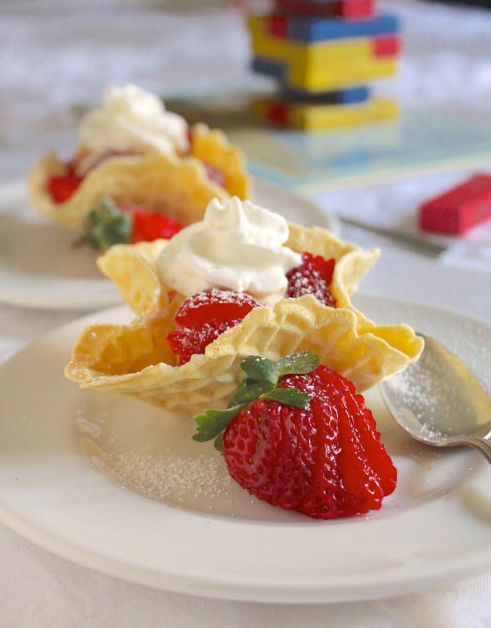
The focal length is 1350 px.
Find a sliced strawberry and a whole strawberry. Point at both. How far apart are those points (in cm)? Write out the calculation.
Sliced strawberry: pixel (214, 307), depth ~ 38.8 cm
Whole strawberry: pixel (303, 440), depth ~ 34.8 cm
Gap in the image plane ~ 4.2 cm
Depth gap = 38.8 - 34.8 = 4.0 cm
Total distance = sqrt(gap in the image plane**2 + depth gap**2) = sqrt(4.2**2 + 4.0**2) = 5.8 cm
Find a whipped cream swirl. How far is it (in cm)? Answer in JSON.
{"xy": [231, 252], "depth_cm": 41.1}
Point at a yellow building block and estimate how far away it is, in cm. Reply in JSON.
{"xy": [327, 114], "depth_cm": 74.9}
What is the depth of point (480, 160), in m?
0.68
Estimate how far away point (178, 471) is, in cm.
37.4
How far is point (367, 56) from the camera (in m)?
0.76
